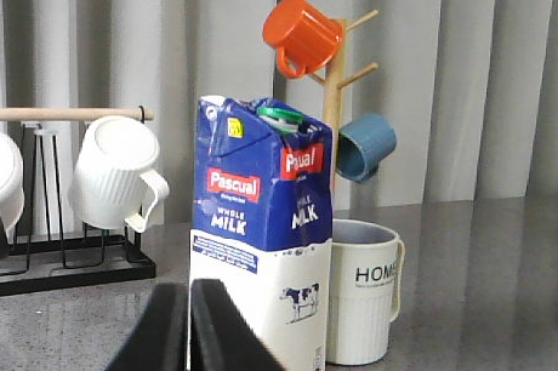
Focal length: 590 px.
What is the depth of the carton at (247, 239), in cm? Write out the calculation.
True span ≈ 9.5 cm
Edges: (190, 236), (330, 244)
Apparent span = √((330 − 190)² + (244 − 236)²) = 140 px
Distance = focal length × true span / apparent span = 590 × 9.5 / 140 = 40.0 cm
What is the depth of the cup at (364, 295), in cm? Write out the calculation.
True span ≈ 11.2 cm
Edges: (359, 364), (370, 223)
Apparent span = √((370 − 359)² + (364 − 223)²) = 141 px
Distance = focal length × true span / apparent span = 590 × 11.2 / 141 = 46.9 cm
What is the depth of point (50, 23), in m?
0.73
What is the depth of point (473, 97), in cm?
102.8
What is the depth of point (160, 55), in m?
0.78
